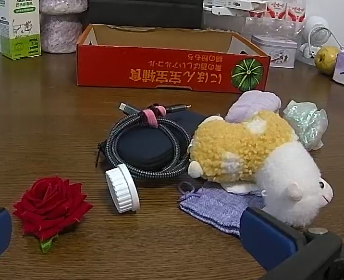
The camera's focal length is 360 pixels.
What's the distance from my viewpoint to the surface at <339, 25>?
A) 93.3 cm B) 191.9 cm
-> A)
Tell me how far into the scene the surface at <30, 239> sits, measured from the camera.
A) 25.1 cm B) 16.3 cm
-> A)
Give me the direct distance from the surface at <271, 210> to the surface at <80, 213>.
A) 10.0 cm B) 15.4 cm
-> B)
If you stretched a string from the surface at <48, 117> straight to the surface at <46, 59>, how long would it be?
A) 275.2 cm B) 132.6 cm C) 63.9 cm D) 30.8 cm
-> D)
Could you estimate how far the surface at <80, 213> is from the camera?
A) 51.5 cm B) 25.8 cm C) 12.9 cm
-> B)
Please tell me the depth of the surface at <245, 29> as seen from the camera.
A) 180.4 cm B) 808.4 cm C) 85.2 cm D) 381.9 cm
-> C)
